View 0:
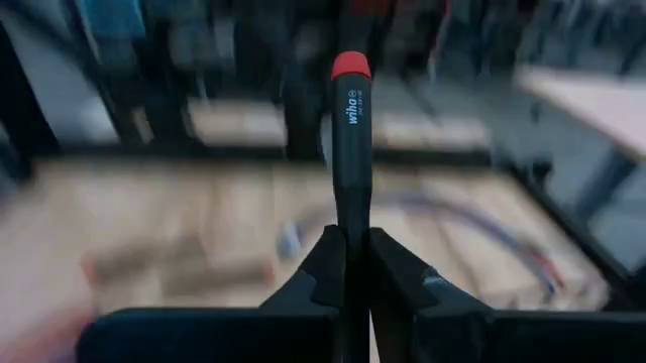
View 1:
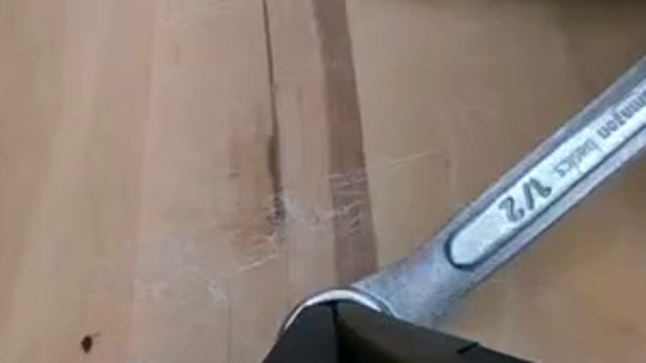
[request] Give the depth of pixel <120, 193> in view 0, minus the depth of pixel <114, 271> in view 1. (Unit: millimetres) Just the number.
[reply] 314
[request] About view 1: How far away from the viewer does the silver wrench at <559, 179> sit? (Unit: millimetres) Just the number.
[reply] 104
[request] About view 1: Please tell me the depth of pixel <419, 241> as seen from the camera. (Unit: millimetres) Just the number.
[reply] 114
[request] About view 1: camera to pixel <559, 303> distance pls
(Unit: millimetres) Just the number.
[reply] 108
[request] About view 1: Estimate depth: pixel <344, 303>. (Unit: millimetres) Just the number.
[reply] 105
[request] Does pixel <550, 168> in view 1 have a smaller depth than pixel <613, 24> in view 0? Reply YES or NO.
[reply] YES
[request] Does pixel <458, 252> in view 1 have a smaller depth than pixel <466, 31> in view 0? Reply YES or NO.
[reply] YES
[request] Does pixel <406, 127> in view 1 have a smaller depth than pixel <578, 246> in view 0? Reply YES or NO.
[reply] YES
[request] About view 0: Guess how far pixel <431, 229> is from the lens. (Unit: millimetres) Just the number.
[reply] 433
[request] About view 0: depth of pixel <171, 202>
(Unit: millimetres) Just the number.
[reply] 422
